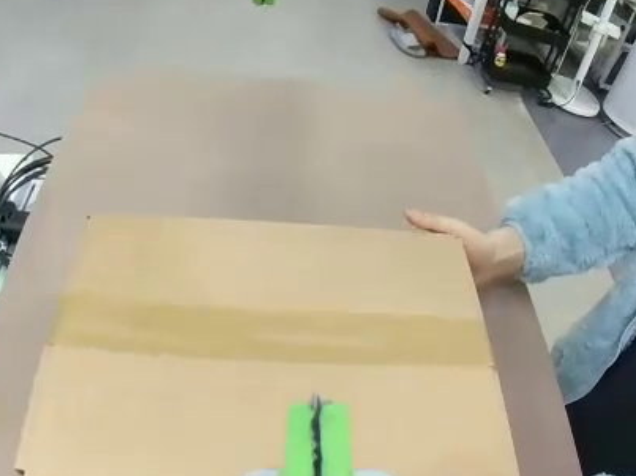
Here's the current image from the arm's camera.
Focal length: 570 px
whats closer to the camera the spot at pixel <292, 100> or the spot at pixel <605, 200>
The spot at pixel <605, 200>
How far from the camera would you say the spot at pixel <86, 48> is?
263.5 centimetres
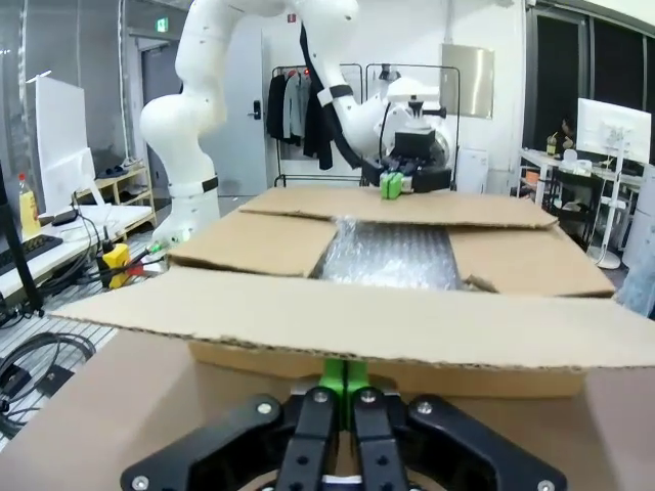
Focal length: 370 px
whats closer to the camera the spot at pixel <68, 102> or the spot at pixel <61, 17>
The spot at pixel <68, 102>
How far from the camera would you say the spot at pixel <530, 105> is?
363.4 centimetres
